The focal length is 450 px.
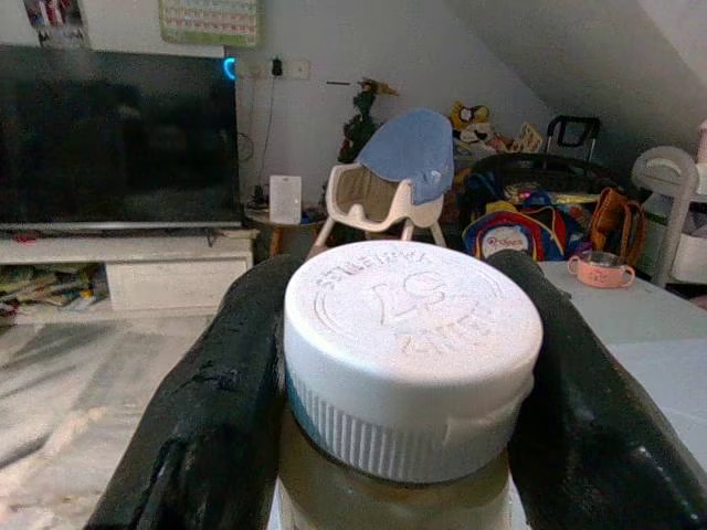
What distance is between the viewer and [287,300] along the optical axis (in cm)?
6.5

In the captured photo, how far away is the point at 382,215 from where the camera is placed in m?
1.44

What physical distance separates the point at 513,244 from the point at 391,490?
4.637ft

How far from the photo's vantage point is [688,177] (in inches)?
52.15

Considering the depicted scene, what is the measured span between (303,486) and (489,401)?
32mm

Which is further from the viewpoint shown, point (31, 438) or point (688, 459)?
point (31, 438)

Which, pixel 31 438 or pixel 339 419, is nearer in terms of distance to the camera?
pixel 339 419

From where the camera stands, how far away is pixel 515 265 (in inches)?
3.22

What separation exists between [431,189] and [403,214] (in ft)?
0.42

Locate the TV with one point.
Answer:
[112, 138]

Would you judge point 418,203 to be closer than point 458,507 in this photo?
No

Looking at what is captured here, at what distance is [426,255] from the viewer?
3.00 inches

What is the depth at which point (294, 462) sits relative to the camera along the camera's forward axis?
0.07 meters

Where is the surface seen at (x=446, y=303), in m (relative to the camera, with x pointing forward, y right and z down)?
(0.065, 0.014, 0.006)

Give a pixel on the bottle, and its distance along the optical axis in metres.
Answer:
(387, 497), 0.063 metres

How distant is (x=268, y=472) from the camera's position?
0.205 feet

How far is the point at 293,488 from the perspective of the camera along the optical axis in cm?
6.8

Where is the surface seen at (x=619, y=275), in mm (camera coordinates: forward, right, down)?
(1070, 637, 37)

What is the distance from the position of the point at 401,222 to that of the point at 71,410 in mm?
1076
